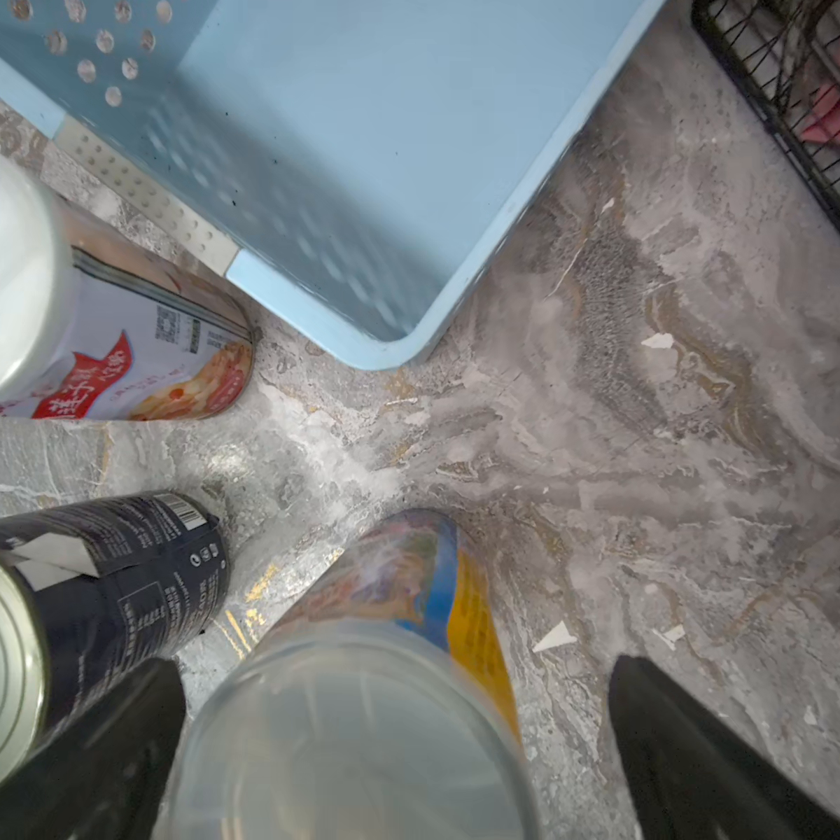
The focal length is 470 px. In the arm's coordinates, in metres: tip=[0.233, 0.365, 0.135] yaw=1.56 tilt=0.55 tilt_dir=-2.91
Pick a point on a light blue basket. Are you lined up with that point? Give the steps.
Light blue basket: pixel (340, 141)
Spot straight below the gripper: (441, 550)
Gap right in the picture ~ -0.050 m
Gap up in the picture ~ 0.186 m
Picture right, in the arm's axes = (cos(yaw), sin(yaw)) = (cos(1.56), sin(1.56)) = (0.011, 1.000)
Picture up, in the arm's axes = (-sin(yaw), cos(yaw)) = (-1.000, 0.011)
Move = gap right * picture right + gap up * picture up = -0.050 * (0.011, 1.000) + 0.186 * (-1.000, 0.011) = (-0.187, -0.048) m
New position = tip + move = (0.233, 0.365) + (-0.187, -0.048) = (0.046, 0.317) m
Length of the move = sqrt((-0.187)**2 + (-0.048)**2) = 0.193 m
Lined up (within 0.02 m)? 0.193 >= 0.02, so no
